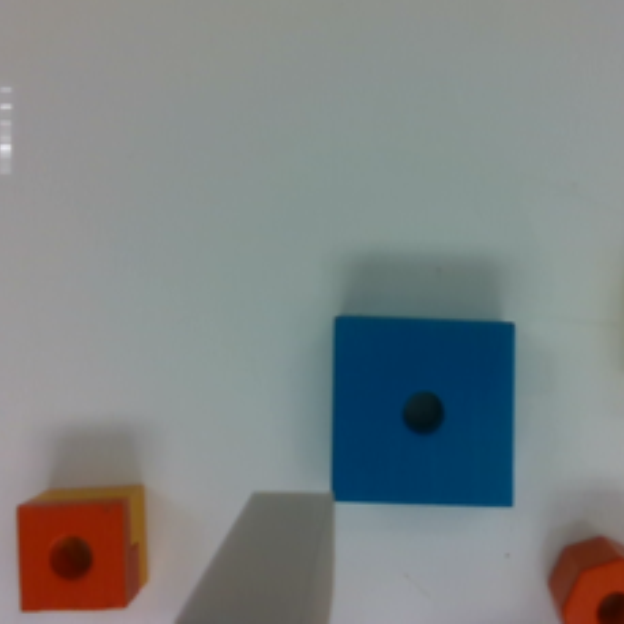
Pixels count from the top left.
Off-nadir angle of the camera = 4°
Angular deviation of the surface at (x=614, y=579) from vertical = 90°
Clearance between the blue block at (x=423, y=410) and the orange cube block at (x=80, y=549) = 7.8cm
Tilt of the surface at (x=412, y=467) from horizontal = 1°
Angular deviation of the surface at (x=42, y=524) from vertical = 89°
